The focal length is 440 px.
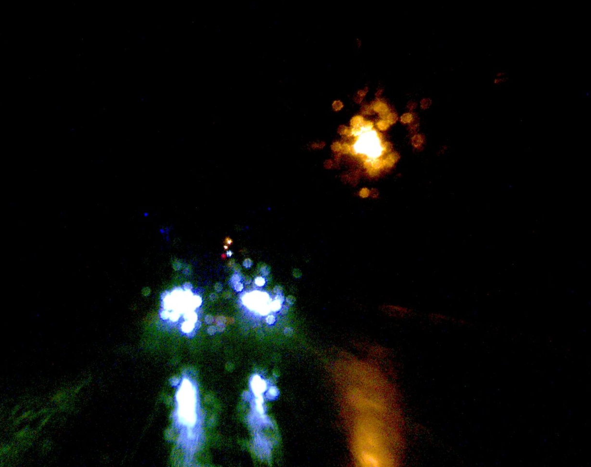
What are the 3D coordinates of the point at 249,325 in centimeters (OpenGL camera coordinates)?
(-90, -184, -874)

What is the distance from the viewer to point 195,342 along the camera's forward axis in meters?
9.26

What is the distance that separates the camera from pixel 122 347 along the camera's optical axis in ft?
27.7

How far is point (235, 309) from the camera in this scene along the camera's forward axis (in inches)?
346

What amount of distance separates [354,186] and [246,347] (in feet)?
47.2

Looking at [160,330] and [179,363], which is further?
[160,330]

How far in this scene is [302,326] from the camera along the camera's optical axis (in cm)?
1183

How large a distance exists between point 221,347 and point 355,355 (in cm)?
245

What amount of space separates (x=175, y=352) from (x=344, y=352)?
10.6 ft

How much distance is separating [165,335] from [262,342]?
2757 millimetres

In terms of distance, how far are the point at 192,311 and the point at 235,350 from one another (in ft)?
3.75

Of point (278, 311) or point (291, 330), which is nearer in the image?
point (291, 330)

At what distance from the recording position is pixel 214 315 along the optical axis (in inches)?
333

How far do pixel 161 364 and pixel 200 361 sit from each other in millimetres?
695

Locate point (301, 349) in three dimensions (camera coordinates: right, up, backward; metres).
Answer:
(0.14, -2.22, -8.46)

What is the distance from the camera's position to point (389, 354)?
27.2ft

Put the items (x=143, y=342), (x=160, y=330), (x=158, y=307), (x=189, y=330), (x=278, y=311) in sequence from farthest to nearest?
(x=158, y=307), (x=278, y=311), (x=160, y=330), (x=143, y=342), (x=189, y=330)

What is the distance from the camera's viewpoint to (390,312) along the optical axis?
50.6 ft

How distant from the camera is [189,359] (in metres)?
7.77

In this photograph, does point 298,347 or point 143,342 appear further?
point 143,342

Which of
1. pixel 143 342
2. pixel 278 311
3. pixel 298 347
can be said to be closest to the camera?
pixel 298 347

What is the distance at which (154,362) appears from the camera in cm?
733

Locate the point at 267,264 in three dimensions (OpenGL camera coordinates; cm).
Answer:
(-377, -423, -6182)
